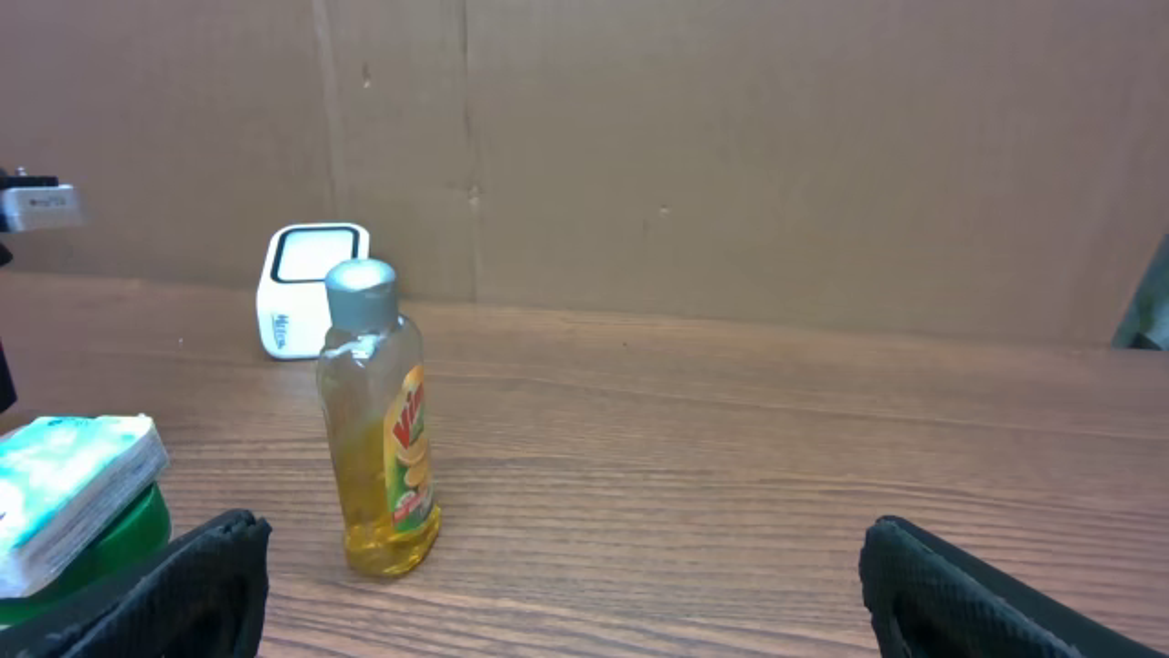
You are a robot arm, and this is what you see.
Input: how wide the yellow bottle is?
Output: A gripper closing on the yellow bottle needs an opening of about 4.5 cm.
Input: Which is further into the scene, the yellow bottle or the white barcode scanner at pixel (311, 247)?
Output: Comparing the white barcode scanner at pixel (311, 247) and the yellow bottle, the more distant object is the white barcode scanner.
